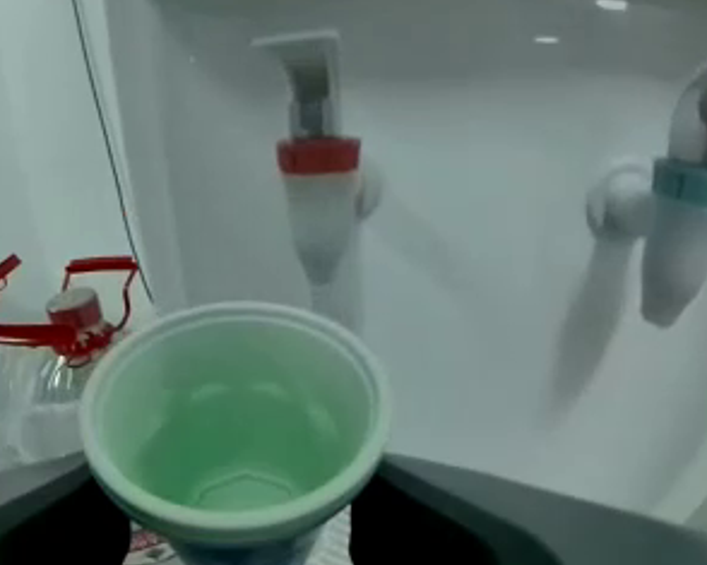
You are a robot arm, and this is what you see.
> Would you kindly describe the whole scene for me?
A gripper is holding an open cup in front of a white panel with two dispenser taps. At the left there are clear bottles with handles near their caps.
> What's the depth to the red tap at (316, 191) (mm)? Leave out the unit.
100
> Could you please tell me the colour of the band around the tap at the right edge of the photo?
The band around that tap is blue.
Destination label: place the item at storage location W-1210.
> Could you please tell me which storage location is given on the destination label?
The storage location given is W-1210.
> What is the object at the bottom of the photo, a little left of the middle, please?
It is a cup, seen from above at an angle.
> Identify the one closer to the camera: the point at (559, 162) or the point at (97, 328).
point at (559, 162)
> How far is the point at (34, 49) from where the picture was taken (mm)? Leave out the unit.
391
